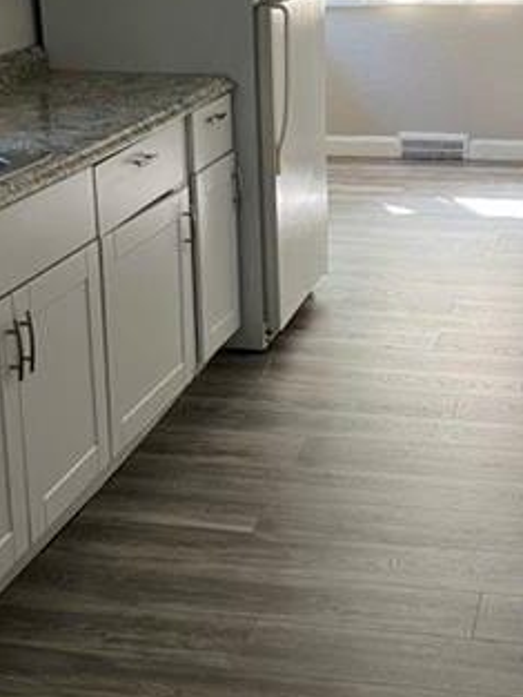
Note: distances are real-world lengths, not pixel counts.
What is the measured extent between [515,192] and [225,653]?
4.48 meters

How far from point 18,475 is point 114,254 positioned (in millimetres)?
697

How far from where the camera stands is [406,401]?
153 inches

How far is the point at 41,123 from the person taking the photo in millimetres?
3241

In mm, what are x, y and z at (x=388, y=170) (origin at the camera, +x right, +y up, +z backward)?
(718, 1004, -7249)

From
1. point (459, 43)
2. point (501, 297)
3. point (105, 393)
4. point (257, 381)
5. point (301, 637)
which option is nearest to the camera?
point (301, 637)

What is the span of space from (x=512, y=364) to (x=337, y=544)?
1.37 m

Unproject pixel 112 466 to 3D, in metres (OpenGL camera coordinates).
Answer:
(-0.38, -0.30, -3.29)

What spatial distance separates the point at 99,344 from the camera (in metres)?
3.13

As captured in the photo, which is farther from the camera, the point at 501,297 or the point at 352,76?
the point at 352,76

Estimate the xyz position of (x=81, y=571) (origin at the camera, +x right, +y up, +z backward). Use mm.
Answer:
(-410, -508, -2947)

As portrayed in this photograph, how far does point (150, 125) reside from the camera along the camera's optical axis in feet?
11.0

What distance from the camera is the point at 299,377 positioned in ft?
13.5

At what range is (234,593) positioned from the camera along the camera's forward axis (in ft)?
9.29

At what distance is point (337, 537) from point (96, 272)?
854mm

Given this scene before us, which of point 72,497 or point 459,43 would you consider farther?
point 459,43

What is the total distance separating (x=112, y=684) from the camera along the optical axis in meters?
2.52

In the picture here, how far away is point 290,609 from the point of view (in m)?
2.76

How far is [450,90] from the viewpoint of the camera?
24.4 ft

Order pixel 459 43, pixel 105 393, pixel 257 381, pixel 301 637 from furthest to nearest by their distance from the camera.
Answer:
1. pixel 459 43
2. pixel 257 381
3. pixel 105 393
4. pixel 301 637

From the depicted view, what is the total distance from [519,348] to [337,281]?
1.03 metres

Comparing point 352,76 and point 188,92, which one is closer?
point 188,92

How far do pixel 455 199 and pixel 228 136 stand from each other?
268 cm
